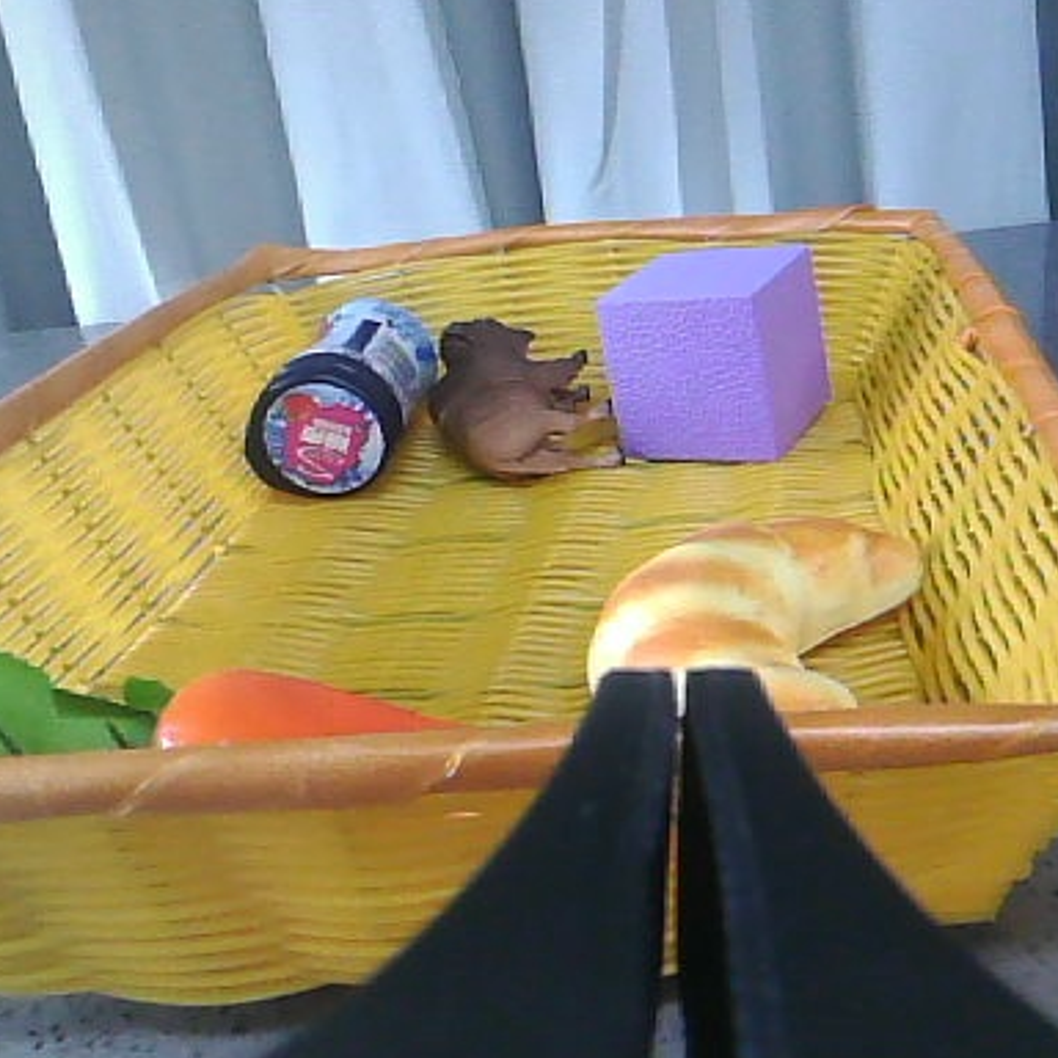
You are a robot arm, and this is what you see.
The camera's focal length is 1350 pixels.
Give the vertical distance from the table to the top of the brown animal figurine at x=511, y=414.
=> Approx. 4.3 cm
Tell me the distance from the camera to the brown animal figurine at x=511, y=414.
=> Approx. 47.2 cm
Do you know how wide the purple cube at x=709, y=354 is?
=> Approx. 8.2 cm
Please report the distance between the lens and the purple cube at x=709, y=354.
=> Approx. 45.1 cm
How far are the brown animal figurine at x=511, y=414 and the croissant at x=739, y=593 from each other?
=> Approx. 18.8 cm
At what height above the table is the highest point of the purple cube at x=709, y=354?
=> Approx. 6.8 cm
